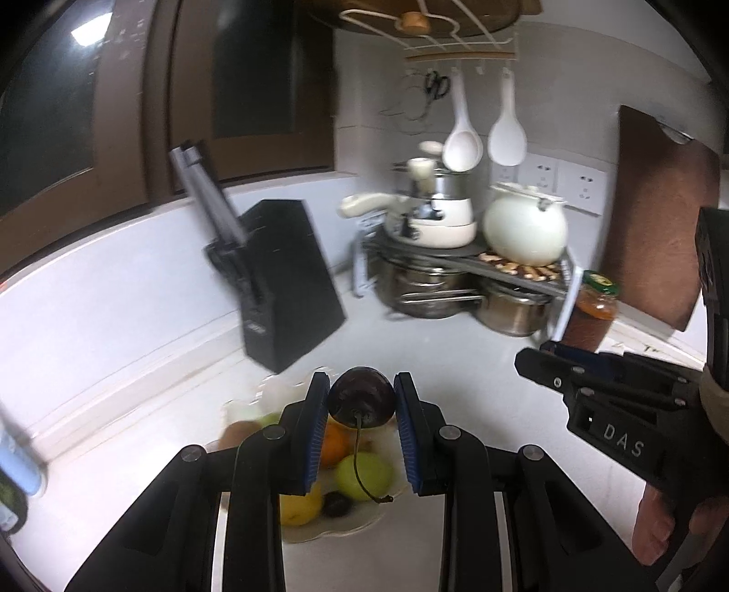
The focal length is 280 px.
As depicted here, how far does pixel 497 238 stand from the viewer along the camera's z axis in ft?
1.378

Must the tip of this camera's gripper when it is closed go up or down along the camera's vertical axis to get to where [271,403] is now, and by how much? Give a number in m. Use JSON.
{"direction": "down", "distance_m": 0.070}

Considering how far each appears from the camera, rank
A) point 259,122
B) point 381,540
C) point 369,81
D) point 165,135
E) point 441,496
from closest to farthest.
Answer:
1. point 381,540
2. point 441,496
3. point 165,135
4. point 259,122
5. point 369,81

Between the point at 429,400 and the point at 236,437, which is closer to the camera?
the point at 236,437

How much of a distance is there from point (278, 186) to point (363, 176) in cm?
21.2

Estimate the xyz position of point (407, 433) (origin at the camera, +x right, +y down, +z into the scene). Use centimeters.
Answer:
(1.5, 4.1, 8.5)

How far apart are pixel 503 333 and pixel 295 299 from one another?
0.367m

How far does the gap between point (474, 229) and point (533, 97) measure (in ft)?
1.076

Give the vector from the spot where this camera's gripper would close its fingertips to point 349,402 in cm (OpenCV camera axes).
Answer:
(-0.4, 0.2, -2.4)

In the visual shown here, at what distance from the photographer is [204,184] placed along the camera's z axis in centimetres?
21.9

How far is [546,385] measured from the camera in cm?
12.6

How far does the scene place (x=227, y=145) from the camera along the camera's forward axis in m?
0.369

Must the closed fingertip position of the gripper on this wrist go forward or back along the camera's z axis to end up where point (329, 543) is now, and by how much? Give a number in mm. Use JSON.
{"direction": "forward", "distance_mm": 59}

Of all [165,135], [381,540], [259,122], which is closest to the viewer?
[381,540]

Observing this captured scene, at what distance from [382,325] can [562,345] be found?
1.199 ft

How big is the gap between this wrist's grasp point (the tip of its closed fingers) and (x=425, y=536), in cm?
19.8

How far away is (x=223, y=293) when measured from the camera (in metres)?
0.398

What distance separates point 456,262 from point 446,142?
21.9 cm

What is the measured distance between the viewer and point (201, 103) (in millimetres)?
297

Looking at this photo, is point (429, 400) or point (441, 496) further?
point (429, 400)

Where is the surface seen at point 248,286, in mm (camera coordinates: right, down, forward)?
(-138, -27, 322)

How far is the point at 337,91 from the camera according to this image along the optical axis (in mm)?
466

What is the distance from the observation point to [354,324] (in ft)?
1.665

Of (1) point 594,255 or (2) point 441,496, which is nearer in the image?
(2) point 441,496

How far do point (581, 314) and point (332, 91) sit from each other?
646 millimetres

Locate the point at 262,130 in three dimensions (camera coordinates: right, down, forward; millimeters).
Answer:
(-178, -322, 406)

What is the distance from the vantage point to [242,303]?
37.6cm
